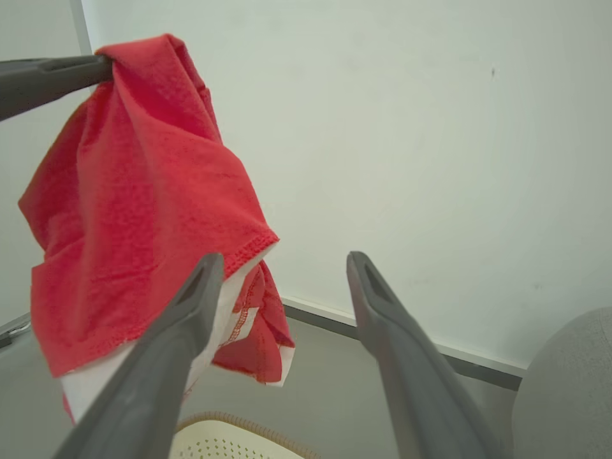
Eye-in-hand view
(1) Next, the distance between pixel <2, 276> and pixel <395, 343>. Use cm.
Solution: Just about 96.1 cm.
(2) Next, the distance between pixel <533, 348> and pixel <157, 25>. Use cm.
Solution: Just about 103.3 cm.
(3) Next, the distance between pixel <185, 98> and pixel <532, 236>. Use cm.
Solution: Just about 56.4 cm.
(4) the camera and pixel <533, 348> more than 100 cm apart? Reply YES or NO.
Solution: NO
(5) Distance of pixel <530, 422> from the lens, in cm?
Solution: Around 37.9 cm.
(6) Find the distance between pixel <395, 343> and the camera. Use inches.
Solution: It's 2.9 in away.
